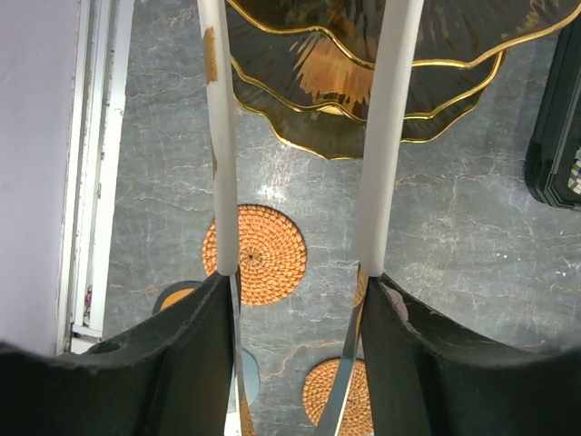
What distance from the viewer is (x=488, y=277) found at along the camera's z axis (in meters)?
0.383

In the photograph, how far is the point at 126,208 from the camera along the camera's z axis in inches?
16.06

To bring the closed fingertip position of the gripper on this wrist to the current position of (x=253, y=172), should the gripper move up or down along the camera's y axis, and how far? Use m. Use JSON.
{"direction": "up", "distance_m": 0.064}

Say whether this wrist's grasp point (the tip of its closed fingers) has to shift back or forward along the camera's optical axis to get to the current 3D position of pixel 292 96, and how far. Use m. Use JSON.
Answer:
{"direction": "forward", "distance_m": 0.064}

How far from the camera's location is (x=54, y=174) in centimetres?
43.4

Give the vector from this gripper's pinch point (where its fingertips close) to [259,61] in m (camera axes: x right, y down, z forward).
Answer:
(-0.020, -0.104, 0.063)

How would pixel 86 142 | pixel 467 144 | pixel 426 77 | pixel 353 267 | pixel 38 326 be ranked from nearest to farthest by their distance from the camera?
1. pixel 426 77
2. pixel 467 144
3. pixel 353 267
4. pixel 86 142
5. pixel 38 326

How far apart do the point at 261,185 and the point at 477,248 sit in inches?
8.64

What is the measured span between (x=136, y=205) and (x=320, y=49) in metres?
0.268

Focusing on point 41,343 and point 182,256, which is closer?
point 182,256

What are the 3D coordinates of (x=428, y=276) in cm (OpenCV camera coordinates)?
(13.9, 5.9, 39.0)

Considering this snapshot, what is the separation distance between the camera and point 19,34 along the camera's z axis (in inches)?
13.73

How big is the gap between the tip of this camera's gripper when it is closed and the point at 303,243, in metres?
0.242

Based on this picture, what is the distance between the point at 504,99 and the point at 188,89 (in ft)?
0.949

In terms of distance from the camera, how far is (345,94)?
0.215 metres

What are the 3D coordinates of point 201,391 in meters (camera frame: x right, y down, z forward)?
(-0.019, 0.037, 0.083)

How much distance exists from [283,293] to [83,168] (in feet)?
0.839

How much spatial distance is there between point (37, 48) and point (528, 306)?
21.13 inches

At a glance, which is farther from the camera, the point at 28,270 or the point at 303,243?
the point at 28,270

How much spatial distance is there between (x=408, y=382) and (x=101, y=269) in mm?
428

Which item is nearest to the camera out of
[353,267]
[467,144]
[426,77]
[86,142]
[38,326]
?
[426,77]

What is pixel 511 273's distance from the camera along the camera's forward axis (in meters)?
0.380

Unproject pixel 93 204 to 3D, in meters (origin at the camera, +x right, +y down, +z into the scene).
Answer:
(-0.212, -0.014, 0.428)

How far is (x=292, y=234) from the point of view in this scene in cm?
39.0

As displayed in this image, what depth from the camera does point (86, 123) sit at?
418 mm

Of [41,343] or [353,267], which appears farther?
[41,343]

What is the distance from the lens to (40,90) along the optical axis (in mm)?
387
